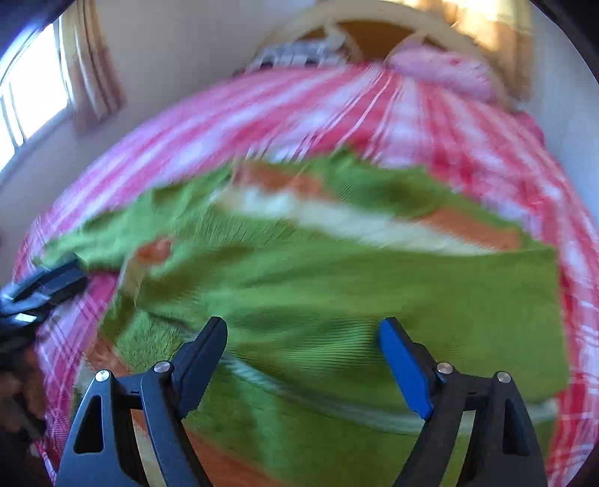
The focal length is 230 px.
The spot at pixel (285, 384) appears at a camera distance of 0.113 m.
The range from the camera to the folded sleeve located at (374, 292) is 0.139 m.
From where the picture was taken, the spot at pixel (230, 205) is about 0.210 m away.
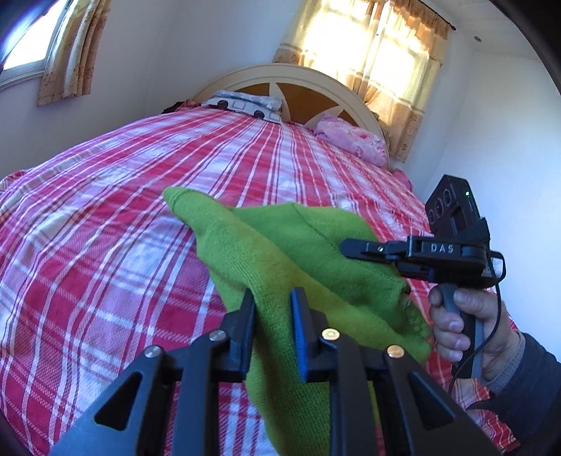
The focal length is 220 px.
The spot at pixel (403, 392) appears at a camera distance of 0.046 m.
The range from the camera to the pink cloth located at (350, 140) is 1.325 m.
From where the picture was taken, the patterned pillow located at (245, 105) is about 1.292 m away.
